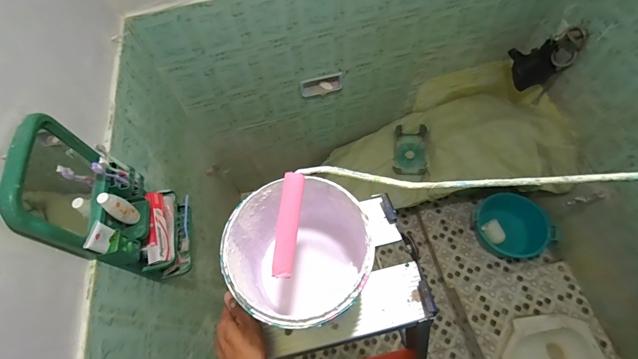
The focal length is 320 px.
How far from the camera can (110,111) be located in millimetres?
981

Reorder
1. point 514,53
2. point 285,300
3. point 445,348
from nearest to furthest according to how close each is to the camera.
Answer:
point 285,300 → point 514,53 → point 445,348

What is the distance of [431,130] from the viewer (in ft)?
6.995

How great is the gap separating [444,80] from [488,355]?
1.648 m

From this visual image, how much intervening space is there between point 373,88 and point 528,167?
1051 mm

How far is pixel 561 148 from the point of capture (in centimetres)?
184.5

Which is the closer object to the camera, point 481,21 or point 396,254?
point 481,21

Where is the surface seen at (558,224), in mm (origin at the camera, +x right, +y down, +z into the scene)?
(1386, 258, 1877)

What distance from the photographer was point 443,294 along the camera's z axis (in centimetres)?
222.2

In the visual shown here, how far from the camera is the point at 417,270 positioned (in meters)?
0.494

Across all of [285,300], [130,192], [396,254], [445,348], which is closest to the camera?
[285,300]

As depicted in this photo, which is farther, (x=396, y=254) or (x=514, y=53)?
(x=396, y=254)

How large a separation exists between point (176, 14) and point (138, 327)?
1112mm

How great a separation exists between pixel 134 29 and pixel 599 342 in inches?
108.05

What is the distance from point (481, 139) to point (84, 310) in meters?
2.100

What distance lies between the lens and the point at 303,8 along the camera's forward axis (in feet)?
4.480

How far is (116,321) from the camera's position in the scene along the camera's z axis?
81.5 centimetres

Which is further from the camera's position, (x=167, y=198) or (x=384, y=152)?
(x=384, y=152)

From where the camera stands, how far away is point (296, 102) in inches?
73.87

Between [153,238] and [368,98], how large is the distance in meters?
1.500

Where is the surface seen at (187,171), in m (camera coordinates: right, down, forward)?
(-0.625, -0.039, 1.542)

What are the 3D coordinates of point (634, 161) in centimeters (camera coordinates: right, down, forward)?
(149.4, -8.4, 153.8)

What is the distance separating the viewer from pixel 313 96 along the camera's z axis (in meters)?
1.857
